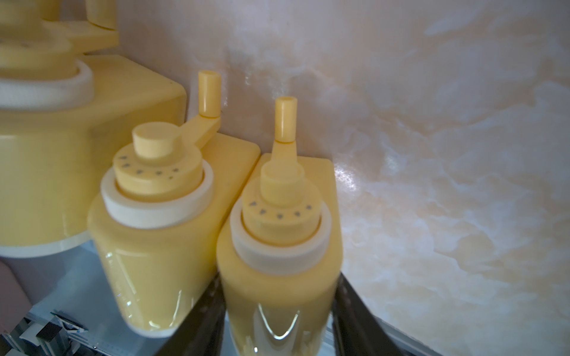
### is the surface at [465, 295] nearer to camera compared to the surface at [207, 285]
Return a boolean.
false

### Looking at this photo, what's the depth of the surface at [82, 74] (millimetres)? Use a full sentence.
The camera is separated from the surface at [82, 74] by 71 millimetres.

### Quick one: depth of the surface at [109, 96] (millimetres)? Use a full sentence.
The photo places the surface at [109, 96] at a depth of 80 millimetres.

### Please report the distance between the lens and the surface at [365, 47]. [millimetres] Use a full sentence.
The z-distance from the camera to the surface at [365, 47] is 96 millimetres.

